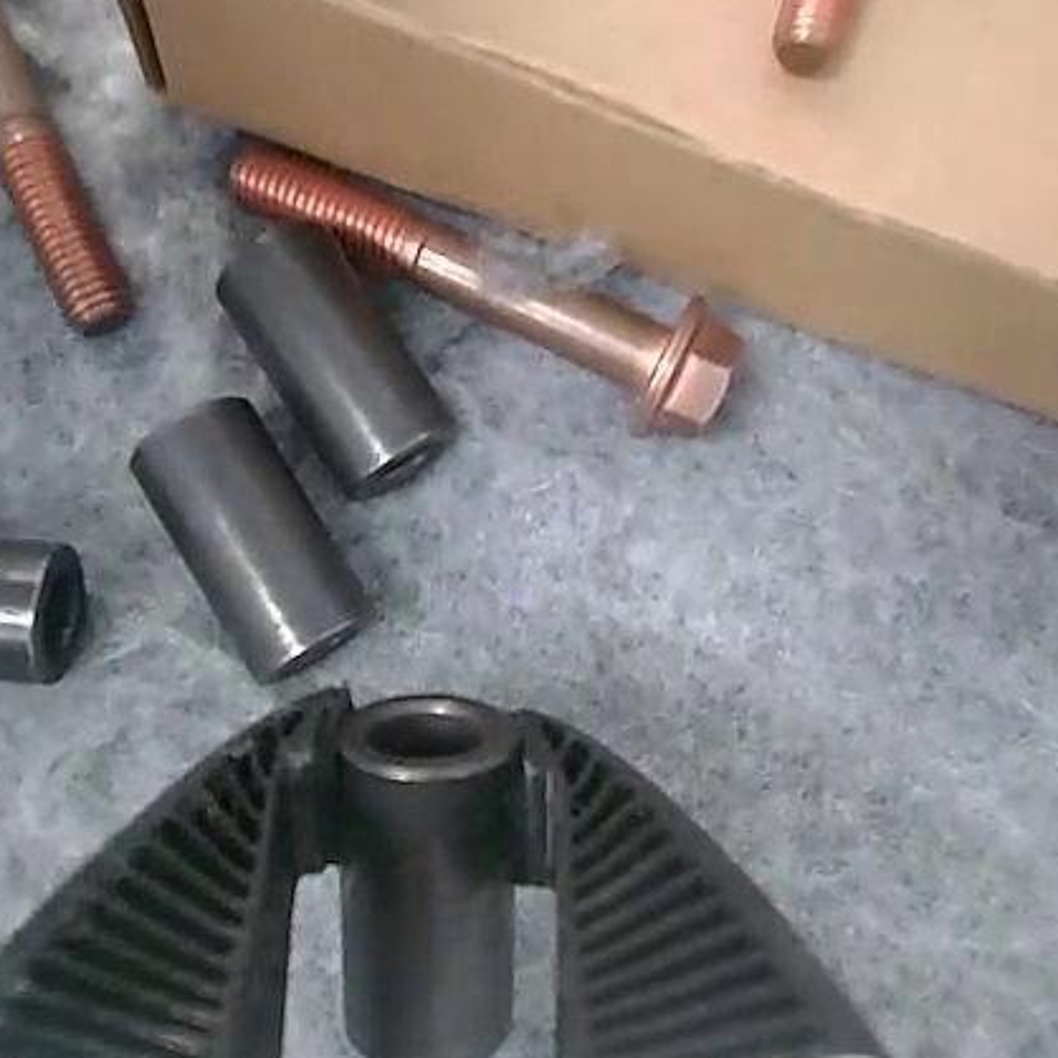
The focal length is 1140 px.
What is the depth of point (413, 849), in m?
0.11
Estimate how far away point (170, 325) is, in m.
0.16
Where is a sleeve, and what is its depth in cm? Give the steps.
Location: (421, 930)
Edges: (340, 884), (517, 884)
Size in pixels = 517 − 340 = 177 px
Actual size ≈ 1.8 cm
Distance from the camera = focal length × actual size ÷ size in pixels = 1140 × 1.8 ÷ 177 = 11.6 cm
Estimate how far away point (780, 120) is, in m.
0.18
